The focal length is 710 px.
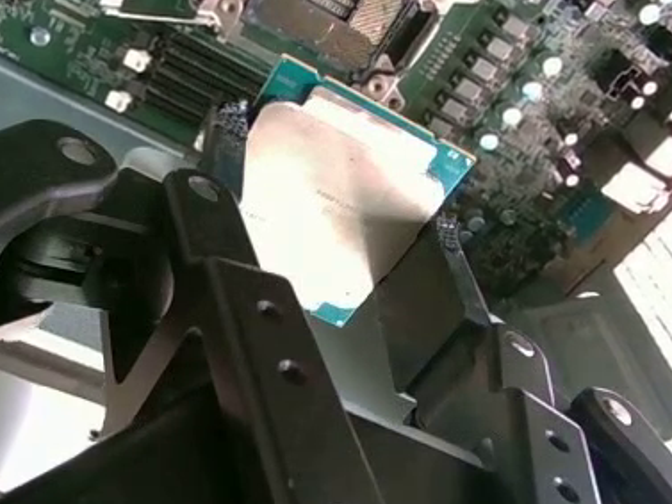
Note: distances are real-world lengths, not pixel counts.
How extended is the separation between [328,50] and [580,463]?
0.757 ft

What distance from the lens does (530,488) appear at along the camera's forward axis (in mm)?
85

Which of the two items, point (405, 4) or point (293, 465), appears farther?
point (405, 4)

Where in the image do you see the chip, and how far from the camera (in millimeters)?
[346,200], 149 millimeters

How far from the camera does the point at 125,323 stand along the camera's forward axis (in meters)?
0.107

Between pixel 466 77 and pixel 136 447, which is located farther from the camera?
pixel 466 77

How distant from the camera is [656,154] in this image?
303mm

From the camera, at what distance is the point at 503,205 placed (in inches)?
13.65

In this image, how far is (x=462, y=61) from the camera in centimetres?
30.3

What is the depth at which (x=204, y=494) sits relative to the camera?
68 mm

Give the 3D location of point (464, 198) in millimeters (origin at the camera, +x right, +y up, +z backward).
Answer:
(60, 26, -343)

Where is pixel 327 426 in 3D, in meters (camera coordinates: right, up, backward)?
(-0.001, -0.018, -0.075)

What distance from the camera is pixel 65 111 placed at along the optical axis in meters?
0.289

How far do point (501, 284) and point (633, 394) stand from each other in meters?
0.113

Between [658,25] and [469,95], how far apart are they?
0.263 ft

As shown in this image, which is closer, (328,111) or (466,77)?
(328,111)

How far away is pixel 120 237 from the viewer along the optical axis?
0.104m

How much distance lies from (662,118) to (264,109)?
232 millimetres
